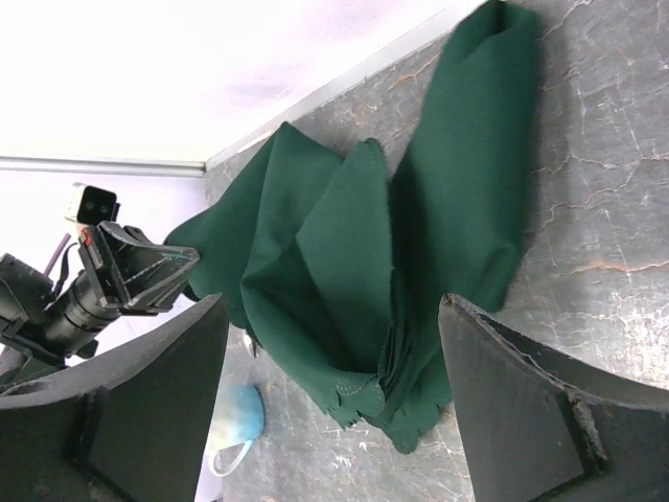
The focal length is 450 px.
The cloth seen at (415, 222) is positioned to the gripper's right.
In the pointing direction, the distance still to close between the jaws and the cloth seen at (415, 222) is 15 centimeters.
